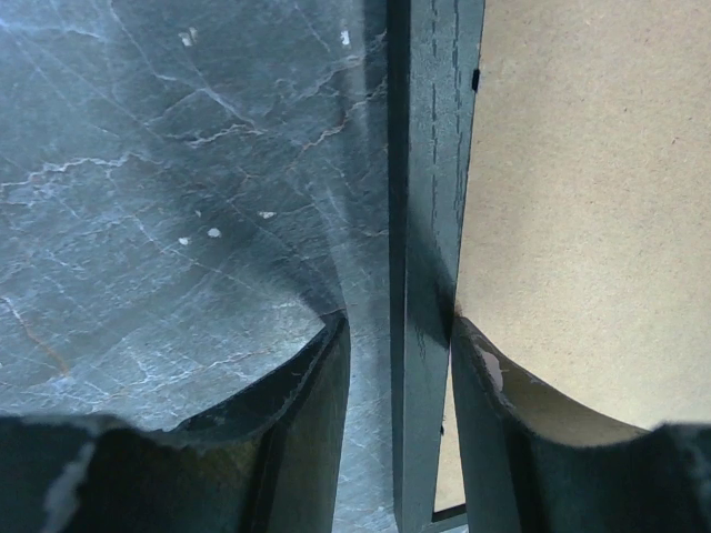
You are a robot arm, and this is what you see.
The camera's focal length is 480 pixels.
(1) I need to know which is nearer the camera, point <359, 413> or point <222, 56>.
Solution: point <222, 56>
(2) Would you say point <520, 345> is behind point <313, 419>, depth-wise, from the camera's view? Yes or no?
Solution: yes
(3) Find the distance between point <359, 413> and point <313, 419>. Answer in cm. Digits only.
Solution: 10.0
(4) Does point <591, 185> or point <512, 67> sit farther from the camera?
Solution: point <591, 185>
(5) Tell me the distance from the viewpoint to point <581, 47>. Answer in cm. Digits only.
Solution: 10.9
